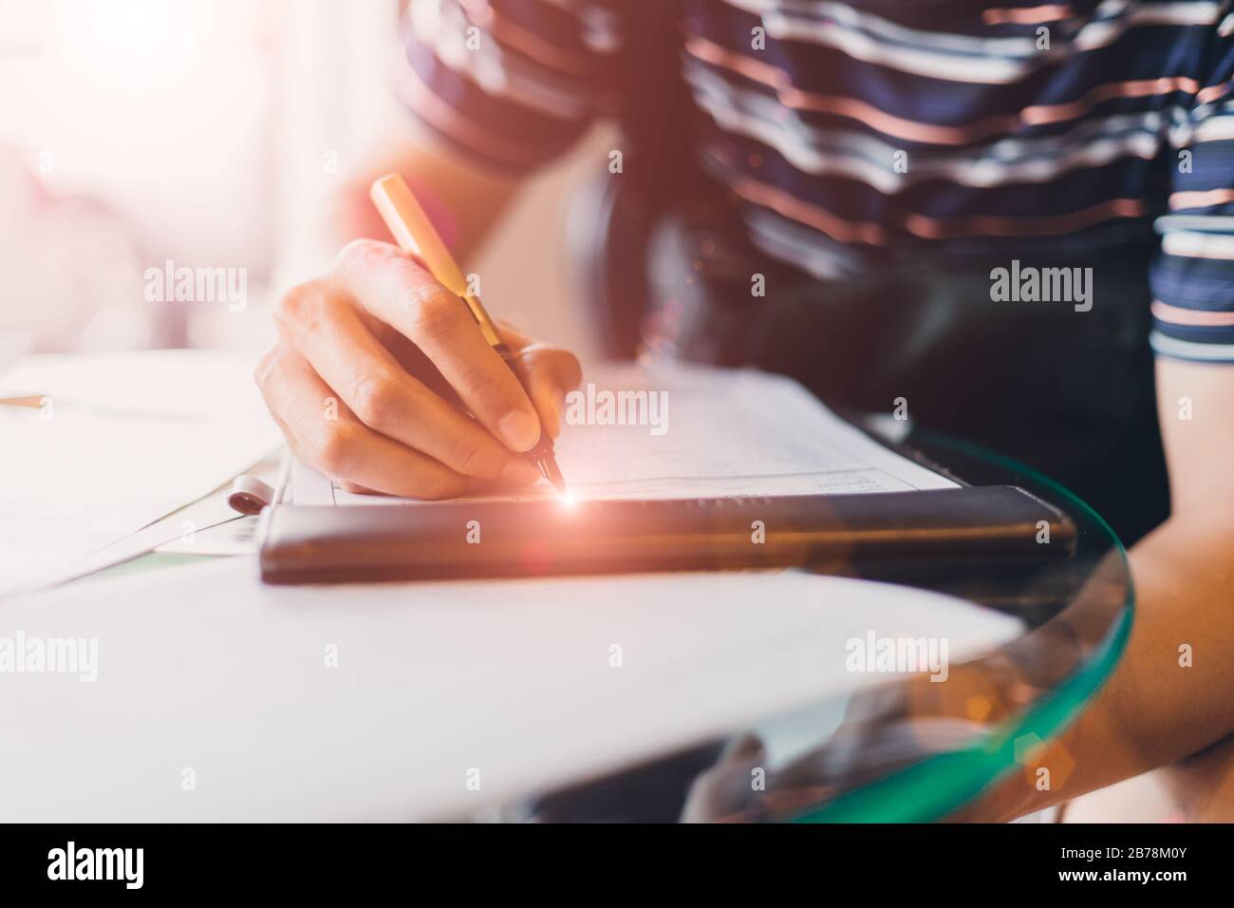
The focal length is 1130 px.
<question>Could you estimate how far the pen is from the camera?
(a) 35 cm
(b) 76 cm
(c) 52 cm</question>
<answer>a</answer>
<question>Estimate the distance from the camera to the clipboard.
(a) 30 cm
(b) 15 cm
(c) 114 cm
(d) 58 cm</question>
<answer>a</answer>
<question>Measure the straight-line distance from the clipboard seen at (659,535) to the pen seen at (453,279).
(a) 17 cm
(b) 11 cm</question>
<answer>b</answer>
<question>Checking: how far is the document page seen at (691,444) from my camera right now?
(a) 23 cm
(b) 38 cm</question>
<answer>b</answer>
